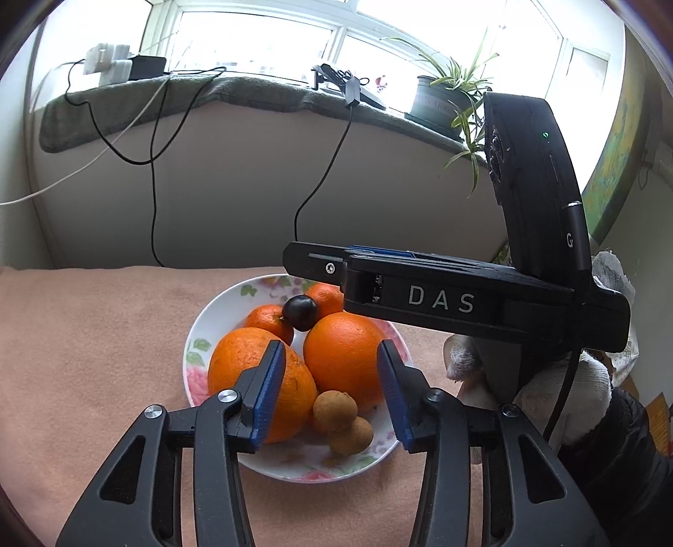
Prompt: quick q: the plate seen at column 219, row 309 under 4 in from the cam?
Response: No

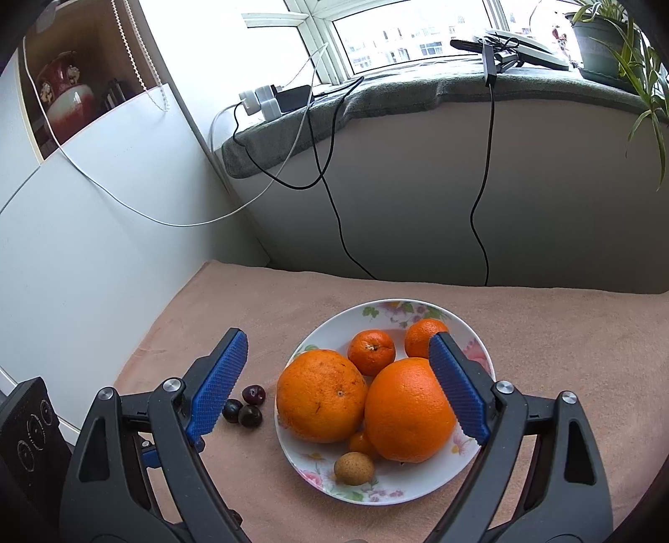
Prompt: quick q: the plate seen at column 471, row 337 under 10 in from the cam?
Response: Yes

